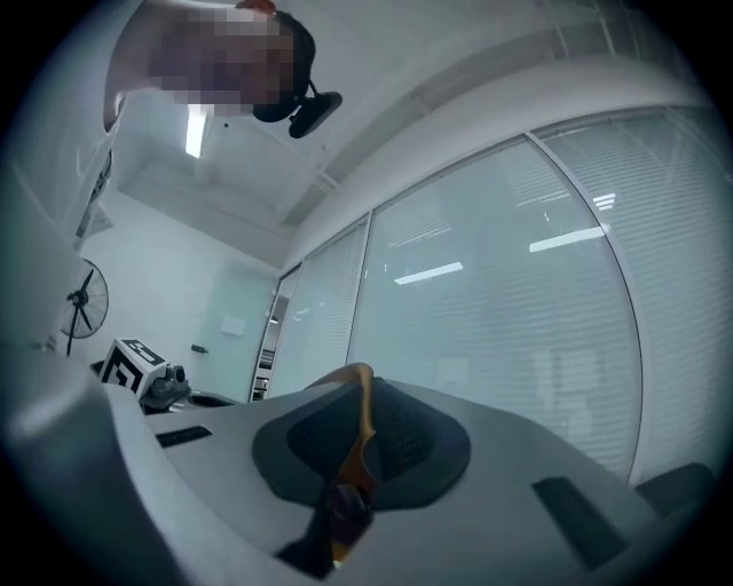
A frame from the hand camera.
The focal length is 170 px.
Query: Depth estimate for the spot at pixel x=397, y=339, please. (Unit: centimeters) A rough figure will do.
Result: 67 cm.
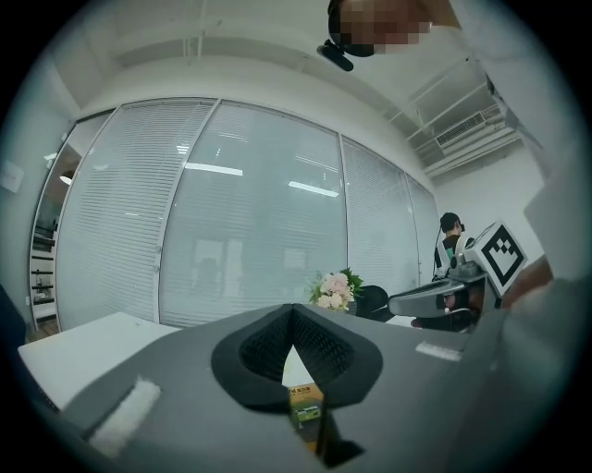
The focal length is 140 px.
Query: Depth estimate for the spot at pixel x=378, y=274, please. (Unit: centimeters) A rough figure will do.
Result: 96 cm.
